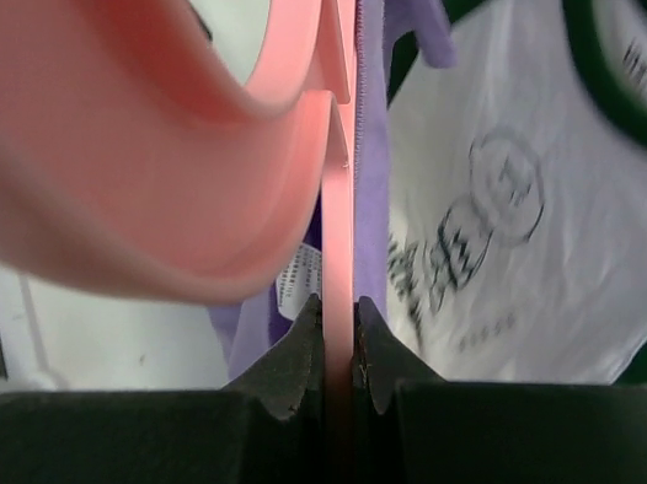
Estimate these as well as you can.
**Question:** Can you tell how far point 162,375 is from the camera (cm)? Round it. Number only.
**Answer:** 52

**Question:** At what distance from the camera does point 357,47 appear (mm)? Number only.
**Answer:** 126

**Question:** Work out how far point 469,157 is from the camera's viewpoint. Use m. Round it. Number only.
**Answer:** 0.46

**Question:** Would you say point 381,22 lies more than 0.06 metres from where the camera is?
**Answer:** yes

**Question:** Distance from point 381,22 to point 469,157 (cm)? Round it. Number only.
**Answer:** 35

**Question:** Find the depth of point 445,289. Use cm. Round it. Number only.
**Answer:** 49

